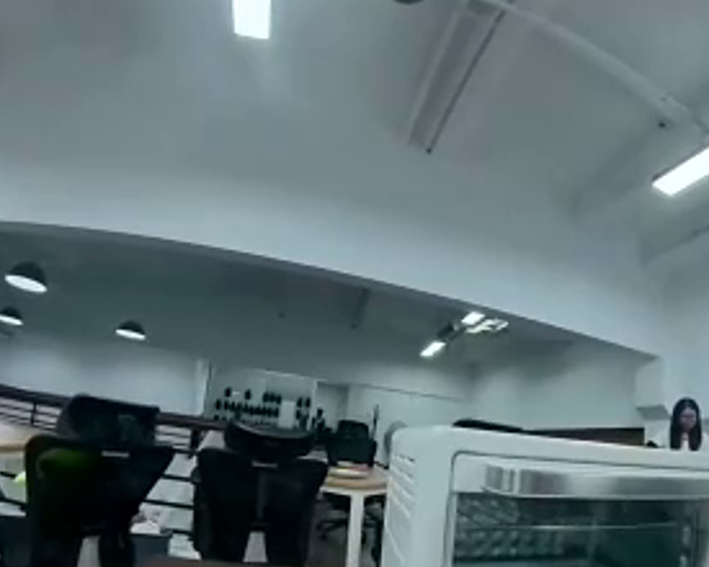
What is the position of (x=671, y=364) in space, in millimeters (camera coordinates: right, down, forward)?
(2851, 613, 2713)

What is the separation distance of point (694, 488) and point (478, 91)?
2.837 meters

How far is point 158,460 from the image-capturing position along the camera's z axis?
1323mm

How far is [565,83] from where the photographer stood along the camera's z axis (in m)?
2.294

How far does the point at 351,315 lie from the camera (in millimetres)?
4571

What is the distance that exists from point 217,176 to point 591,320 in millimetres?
3143

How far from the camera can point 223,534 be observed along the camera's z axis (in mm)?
1493

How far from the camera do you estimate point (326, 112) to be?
3.207 meters

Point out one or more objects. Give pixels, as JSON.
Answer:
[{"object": "oven", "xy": [558, 532]}]

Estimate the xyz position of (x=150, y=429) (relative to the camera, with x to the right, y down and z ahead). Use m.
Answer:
(-0.726, 0.453, 1.310)

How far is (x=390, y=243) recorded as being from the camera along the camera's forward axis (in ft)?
9.751

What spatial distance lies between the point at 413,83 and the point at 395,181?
2.382ft

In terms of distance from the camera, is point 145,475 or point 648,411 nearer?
point 145,475

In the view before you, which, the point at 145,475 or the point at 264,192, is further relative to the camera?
the point at 264,192

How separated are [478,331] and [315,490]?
3330 mm

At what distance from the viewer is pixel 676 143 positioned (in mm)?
2134

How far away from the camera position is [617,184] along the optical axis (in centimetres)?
268.8

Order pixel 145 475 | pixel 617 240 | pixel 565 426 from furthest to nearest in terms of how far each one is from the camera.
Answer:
pixel 565 426 → pixel 617 240 → pixel 145 475
